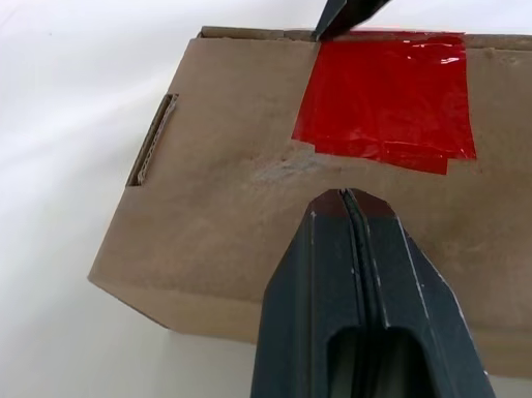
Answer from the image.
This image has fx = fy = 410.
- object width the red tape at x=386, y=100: 4.9cm
